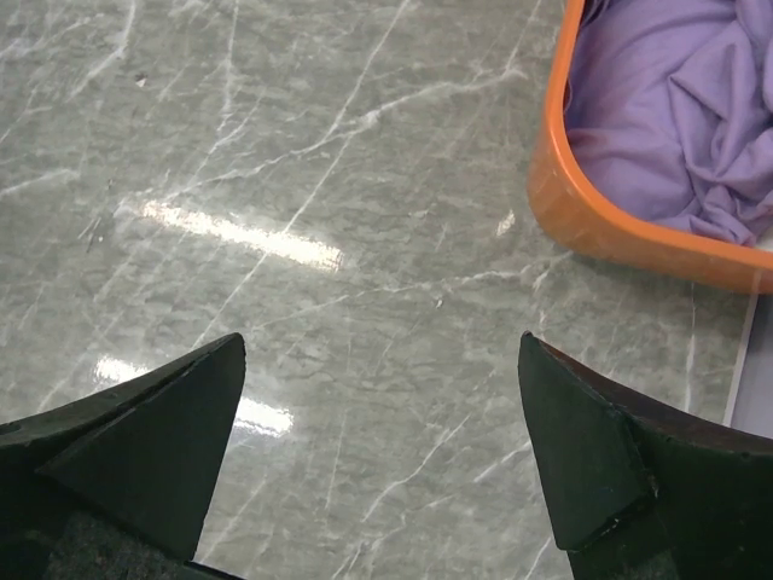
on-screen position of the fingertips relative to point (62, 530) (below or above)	above
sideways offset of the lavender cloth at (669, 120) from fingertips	19 cm to the right
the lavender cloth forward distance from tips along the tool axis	22 cm
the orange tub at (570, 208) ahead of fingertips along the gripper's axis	14 cm
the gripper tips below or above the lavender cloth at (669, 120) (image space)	below
